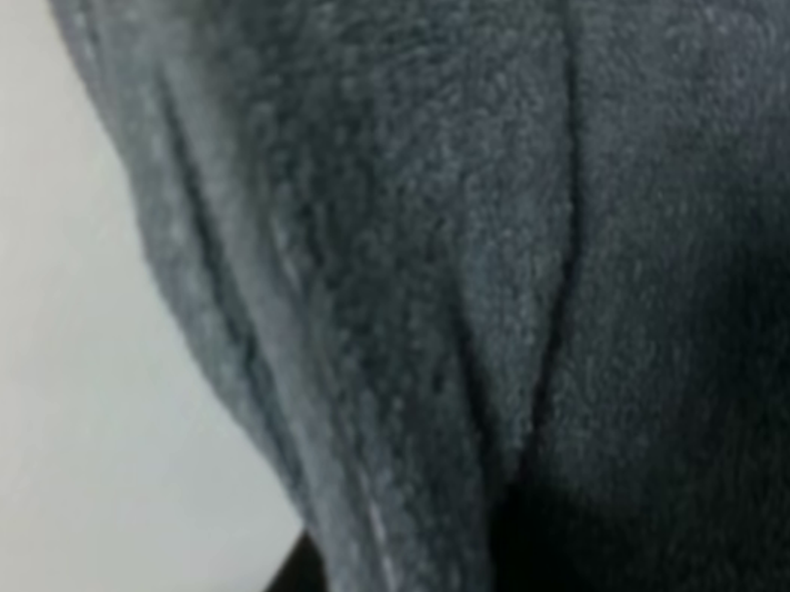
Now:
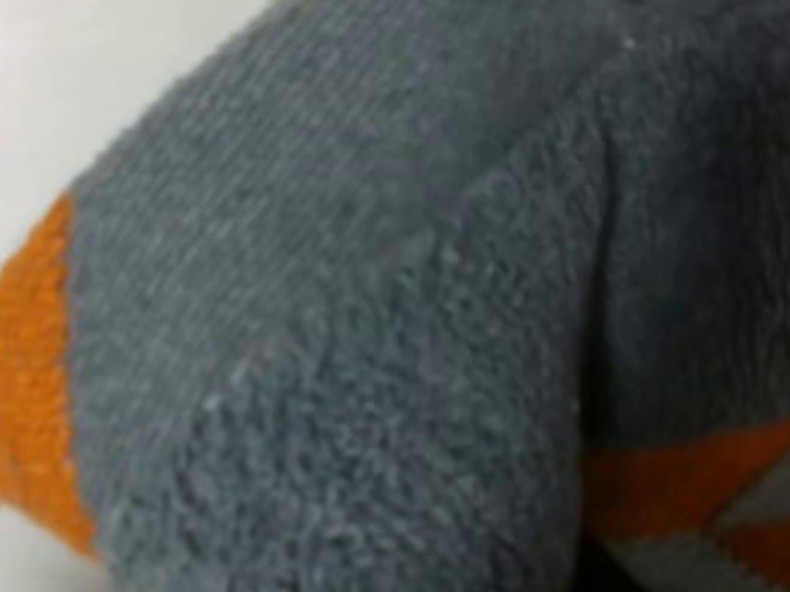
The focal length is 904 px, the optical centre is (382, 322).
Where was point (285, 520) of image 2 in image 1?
moved
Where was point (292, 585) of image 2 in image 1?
moved
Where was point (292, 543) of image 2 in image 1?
moved
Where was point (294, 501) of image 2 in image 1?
moved
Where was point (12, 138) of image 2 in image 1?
[97, 570]
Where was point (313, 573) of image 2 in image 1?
moved
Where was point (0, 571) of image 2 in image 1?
out of view
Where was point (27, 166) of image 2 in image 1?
out of view
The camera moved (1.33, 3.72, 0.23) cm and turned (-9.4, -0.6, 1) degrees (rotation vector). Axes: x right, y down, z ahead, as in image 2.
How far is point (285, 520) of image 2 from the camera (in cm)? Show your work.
In image 1: it moved, so can't triangulate
Depth ~ 8.8 cm
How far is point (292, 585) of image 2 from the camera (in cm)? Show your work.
In image 1: it moved, so can't triangulate
Depth ~ 8.7 cm
